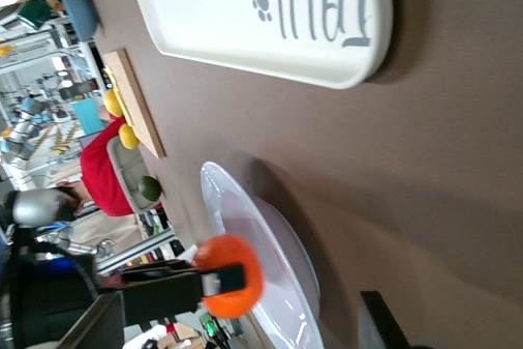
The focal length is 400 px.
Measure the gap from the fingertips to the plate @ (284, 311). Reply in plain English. 257 mm.
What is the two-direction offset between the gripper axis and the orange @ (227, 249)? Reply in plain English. You'd move 23 mm left and 48 mm down.
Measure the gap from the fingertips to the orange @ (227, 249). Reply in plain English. 194 mm.
